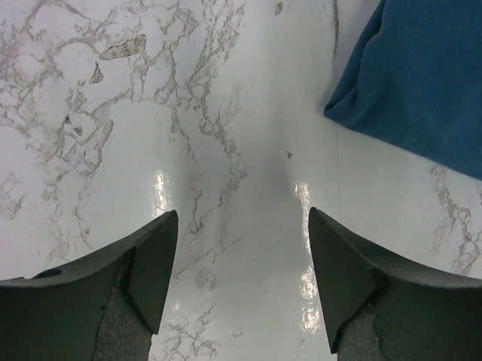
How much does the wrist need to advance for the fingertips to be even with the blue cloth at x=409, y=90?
5.0 cm.
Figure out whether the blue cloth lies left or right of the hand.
Right.
